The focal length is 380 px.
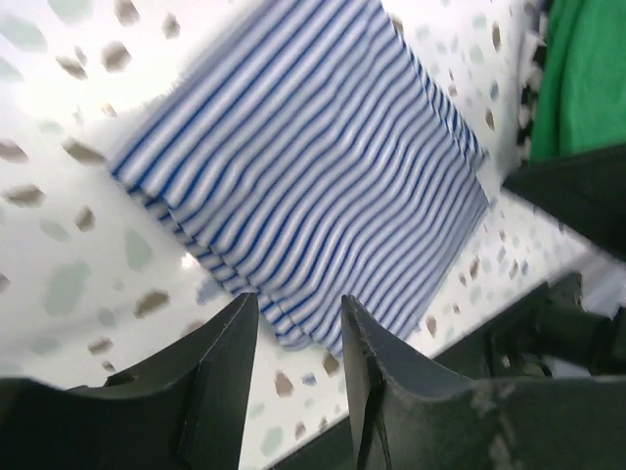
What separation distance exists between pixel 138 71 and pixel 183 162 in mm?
53

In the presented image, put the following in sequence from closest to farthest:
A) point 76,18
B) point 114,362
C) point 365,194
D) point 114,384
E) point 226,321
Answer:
point 114,384 → point 226,321 → point 76,18 → point 114,362 → point 365,194

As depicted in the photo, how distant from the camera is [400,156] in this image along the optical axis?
10.26 inches

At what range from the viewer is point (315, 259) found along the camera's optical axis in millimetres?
234

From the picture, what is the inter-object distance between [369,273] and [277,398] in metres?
0.11

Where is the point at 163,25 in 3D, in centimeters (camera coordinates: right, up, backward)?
(-7.8, 10.6, -18.8)

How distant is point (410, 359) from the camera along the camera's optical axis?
0.08 m

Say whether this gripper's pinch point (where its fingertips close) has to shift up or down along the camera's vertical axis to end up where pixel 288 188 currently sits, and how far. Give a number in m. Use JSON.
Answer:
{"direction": "up", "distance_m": 0.052}

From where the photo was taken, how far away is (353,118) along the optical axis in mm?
232

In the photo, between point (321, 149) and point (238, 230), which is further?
point (321, 149)

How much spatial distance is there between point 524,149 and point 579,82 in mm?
71

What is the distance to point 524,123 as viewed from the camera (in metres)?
0.37

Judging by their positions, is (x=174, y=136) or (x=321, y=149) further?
(x=321, y=149)

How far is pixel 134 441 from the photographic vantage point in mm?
52

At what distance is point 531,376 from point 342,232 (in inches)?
13.41

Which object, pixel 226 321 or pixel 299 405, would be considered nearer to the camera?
pixel 226 321

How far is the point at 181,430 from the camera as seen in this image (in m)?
0.06

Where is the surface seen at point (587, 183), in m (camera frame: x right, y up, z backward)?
(0.147, 0.030, -0.206)

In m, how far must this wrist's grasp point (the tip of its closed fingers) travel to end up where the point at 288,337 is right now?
0.10

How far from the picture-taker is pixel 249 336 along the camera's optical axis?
0.421 feet

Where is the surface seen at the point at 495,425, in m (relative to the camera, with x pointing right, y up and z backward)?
(0.015, -0.016, -0.032)

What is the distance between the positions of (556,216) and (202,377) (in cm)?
22.1

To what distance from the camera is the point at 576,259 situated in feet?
1.63

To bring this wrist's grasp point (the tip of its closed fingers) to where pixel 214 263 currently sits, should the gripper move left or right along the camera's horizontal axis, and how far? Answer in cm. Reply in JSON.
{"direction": "left", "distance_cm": 5.0}

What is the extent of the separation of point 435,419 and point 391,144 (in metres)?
0.23

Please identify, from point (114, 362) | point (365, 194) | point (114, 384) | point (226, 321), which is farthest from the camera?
point (365, 194)

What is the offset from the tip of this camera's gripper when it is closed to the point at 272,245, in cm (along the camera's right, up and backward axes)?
(-1.8, 2.0, -6.5)
